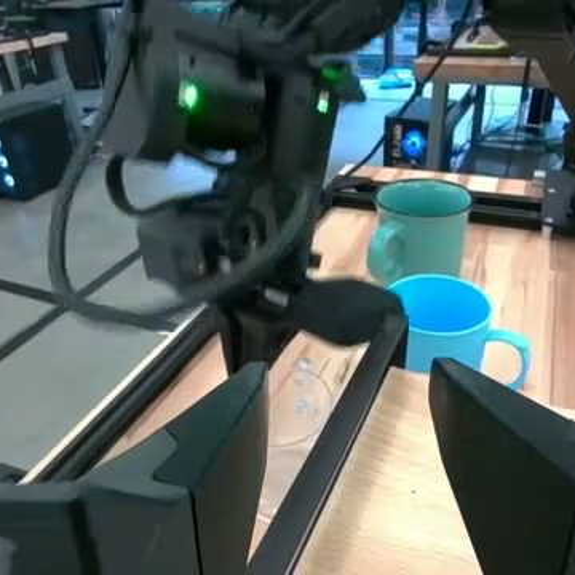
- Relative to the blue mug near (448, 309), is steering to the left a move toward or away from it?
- away from
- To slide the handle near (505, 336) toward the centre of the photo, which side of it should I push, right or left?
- right
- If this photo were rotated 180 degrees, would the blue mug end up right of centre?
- no
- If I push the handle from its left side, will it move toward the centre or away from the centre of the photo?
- away from the centre
